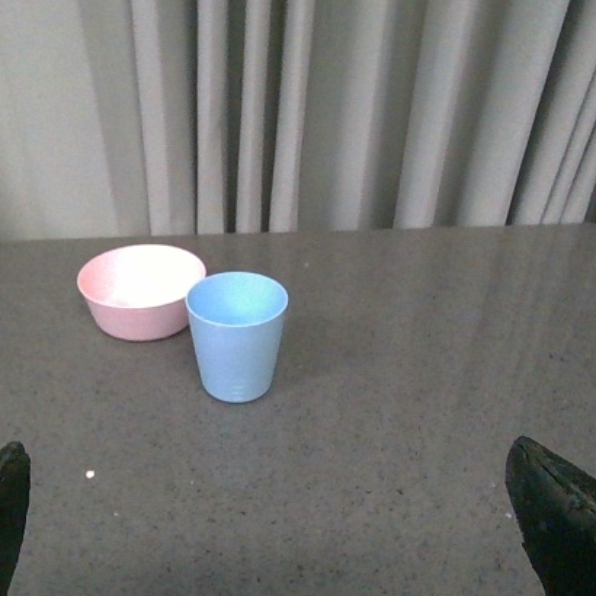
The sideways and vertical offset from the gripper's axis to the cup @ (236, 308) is 0.5 cm to the right and 15.3 cm down.
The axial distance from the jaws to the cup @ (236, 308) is 33.8 cm.
